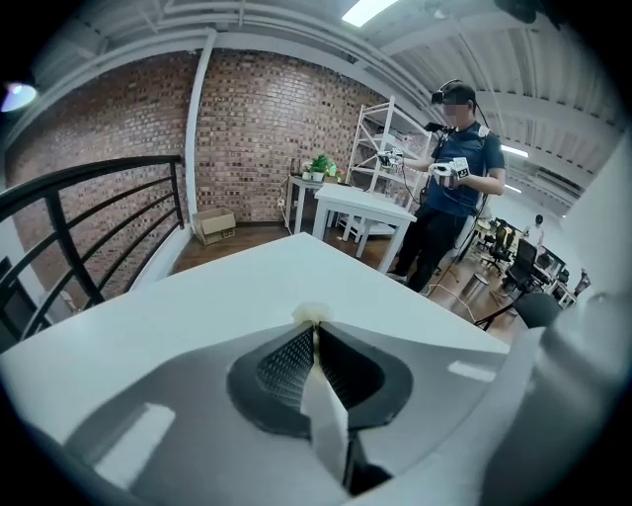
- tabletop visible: Yes
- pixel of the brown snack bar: Not in the image
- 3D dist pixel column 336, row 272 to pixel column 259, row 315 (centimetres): 12
